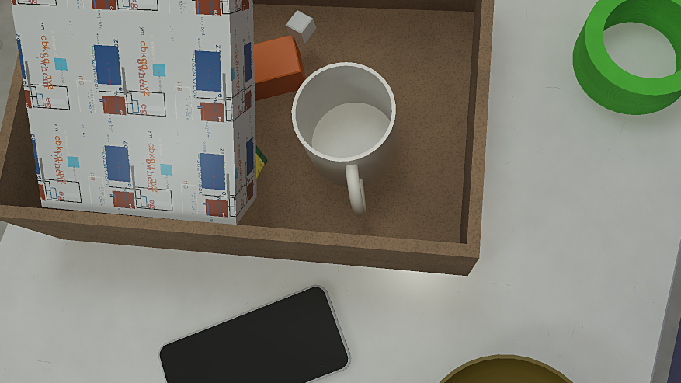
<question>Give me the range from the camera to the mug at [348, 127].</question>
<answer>61.0 cm.</answer>
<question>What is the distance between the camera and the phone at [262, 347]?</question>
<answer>57.1 cm.</answer>
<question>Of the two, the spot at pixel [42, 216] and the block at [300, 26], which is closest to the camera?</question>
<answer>The spot at pixel [42, 216].</answer>
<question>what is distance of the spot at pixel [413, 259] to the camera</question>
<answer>49.9 cm.</answer>
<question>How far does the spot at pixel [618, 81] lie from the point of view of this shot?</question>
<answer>54.7 cm.</answer>
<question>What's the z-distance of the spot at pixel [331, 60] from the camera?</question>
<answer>63.2 cm.</answer>
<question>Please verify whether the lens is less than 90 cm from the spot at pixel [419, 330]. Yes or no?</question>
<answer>Yes.</answer>
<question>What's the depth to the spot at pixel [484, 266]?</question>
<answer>57.2 cm.</answer>
